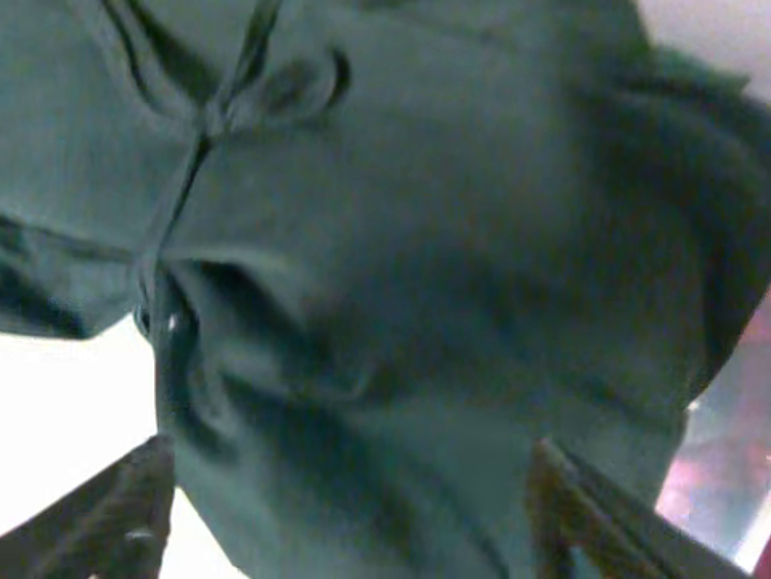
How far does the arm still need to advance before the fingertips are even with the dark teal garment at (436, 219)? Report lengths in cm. 9
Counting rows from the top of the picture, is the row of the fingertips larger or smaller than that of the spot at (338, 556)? smaller
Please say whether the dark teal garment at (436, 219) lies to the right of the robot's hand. yes
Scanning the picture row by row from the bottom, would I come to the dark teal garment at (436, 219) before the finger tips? no
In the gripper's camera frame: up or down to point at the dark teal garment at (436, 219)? up
